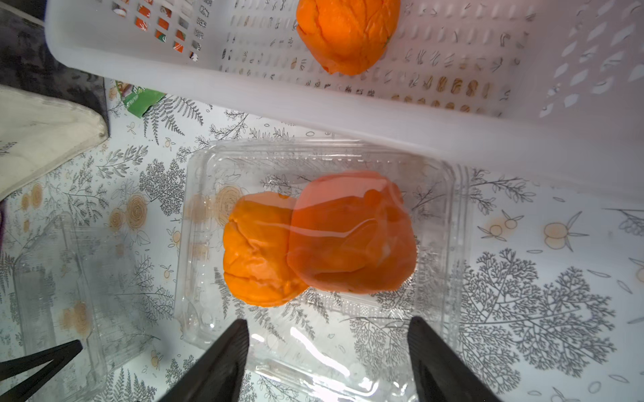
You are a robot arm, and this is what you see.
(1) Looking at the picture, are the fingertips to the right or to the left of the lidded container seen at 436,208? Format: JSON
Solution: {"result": "left"}
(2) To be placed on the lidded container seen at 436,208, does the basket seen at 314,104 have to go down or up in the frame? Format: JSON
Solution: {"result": "down"}
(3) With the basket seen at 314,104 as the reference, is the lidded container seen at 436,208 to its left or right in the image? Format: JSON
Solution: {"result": "right"}
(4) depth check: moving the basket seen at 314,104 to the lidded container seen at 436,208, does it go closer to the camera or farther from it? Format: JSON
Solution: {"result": "farther"}
